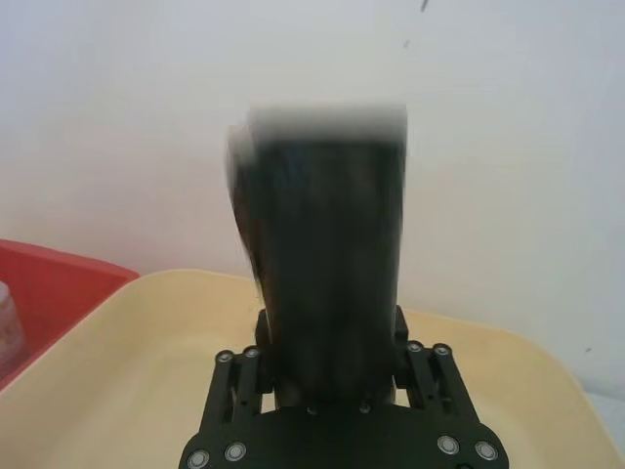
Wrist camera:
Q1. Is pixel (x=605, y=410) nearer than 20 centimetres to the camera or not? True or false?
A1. False.

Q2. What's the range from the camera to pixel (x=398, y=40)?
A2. 30.7 centimetres.

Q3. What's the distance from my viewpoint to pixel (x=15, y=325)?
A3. 29.2 centimetres.

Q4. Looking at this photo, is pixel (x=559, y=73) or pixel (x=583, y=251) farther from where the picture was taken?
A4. Pixel (x=583, y=251).

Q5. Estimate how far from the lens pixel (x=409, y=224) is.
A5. 36.7 centimetres.

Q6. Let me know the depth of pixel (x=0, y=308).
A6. 27.6 centimetres.

